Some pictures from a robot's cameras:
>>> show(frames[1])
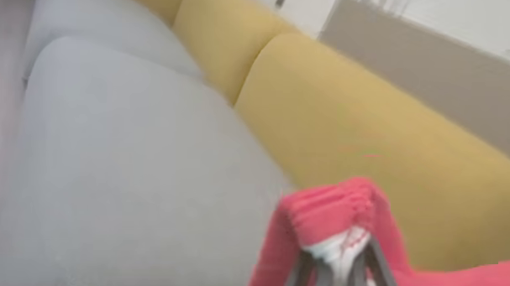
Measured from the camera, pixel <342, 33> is 1.71 m away.
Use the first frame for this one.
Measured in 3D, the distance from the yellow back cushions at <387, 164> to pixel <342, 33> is 0.98 m.
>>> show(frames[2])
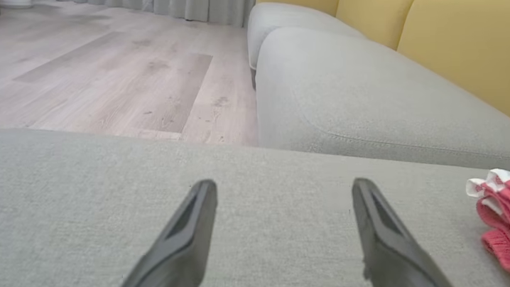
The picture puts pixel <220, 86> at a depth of 1.75 m.
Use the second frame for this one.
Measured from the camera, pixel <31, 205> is 0.25 m away.
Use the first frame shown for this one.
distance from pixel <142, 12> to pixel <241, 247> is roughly 1.91 m
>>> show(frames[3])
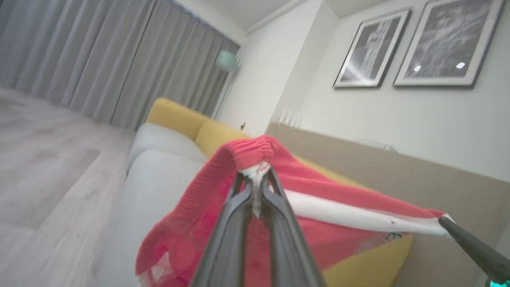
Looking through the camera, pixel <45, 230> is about 0.73 m away.
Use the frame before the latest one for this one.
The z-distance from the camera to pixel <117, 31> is 2.52 m.
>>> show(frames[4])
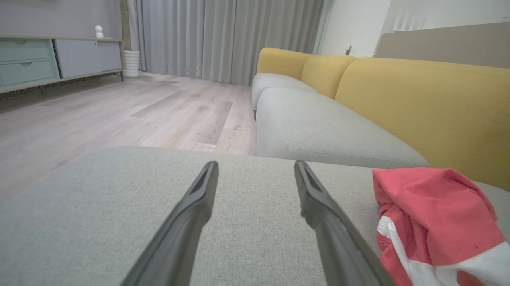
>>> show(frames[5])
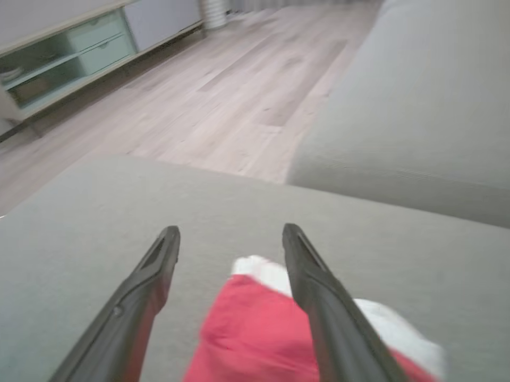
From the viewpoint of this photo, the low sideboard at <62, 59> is 1.61 m away.
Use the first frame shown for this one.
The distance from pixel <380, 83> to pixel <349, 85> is 0.08 m.
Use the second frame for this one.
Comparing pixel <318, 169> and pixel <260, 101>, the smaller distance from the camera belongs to pixel <318, 169>.
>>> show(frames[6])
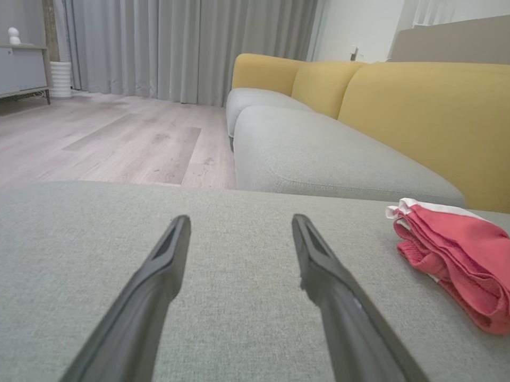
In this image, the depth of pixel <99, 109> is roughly 2.42 m.
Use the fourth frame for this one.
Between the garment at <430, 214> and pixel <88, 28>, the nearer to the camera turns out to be the garment at <430, 214>.
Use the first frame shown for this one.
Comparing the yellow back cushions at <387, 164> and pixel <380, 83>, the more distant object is pixel <380, 83>.
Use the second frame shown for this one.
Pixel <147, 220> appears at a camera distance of 0.25 m.
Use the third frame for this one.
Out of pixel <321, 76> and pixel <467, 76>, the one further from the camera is pixel <321, 76>.
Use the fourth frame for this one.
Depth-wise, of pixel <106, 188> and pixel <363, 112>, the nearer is pixel <106, 188>.
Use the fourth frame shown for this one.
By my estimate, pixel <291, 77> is 2.47 m from the camera.
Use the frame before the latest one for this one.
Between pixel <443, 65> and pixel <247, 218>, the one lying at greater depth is pixel <443, 65>.
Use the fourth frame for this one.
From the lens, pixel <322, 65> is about 1.91 m away.
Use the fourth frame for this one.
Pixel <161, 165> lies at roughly 0.35 m from the camera.
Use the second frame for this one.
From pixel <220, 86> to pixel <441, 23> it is 1.01 m.
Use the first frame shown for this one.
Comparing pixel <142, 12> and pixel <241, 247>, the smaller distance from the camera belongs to pixel <241, 247>.
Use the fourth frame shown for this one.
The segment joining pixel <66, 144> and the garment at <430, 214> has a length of 1.45 m.
